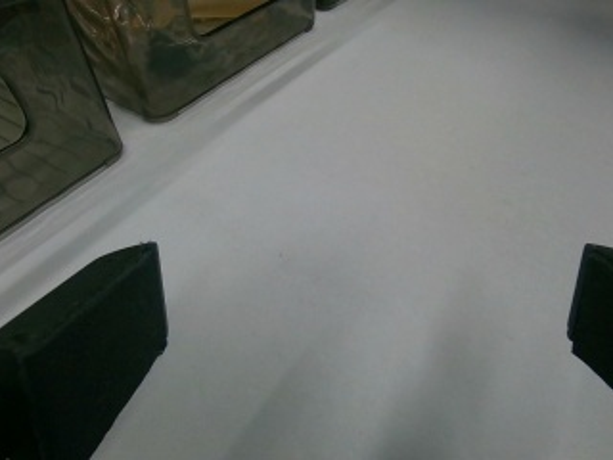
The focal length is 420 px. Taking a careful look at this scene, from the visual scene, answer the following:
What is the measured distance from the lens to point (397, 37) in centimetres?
29.1

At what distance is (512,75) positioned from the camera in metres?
0.26

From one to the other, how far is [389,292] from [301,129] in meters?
0.10

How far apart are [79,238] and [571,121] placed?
25.8 cm

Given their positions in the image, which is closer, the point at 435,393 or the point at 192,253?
the point at 435,393

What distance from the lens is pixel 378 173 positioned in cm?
19.8

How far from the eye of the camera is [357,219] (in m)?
0.18

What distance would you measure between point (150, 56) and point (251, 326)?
137 mm

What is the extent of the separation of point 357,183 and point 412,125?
0.06m

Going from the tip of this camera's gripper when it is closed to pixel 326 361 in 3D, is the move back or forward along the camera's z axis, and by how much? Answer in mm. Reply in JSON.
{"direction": "forward", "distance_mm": 25}

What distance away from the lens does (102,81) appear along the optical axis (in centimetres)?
22.4

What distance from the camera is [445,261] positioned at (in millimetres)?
165

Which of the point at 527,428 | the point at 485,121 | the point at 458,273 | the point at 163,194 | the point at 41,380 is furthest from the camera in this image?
the point at 485,121

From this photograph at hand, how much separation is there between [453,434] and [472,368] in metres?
0.02

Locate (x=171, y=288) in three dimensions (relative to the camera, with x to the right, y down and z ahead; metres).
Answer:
(-0.050, 0.022, 0.157)

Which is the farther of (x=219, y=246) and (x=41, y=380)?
(x=219, y=246)

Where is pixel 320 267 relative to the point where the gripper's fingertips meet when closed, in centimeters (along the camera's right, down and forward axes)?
(-1.0, 0.7, 5.0)

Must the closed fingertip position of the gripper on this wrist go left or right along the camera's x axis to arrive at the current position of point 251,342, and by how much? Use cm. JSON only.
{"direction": "left", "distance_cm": 3.4}

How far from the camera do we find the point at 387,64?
0.871ft

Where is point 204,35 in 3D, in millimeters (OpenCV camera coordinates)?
(-52, -100, 217)

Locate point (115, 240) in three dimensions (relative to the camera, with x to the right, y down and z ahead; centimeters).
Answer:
(-7.6, 0.4, 17.1)

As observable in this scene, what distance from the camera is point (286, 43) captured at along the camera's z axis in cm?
28.0

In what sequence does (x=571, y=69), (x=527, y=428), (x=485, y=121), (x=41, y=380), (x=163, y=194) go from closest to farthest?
(x=41, y=380)
(x=527, y=428)
(x=163, y=194)
(x=485, y=121)
(x=571, y=69)

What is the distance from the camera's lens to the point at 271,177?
0.20 metres

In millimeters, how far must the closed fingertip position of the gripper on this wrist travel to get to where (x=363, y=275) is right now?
49

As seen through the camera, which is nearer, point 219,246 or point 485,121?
point 219,246

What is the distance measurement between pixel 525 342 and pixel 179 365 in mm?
119
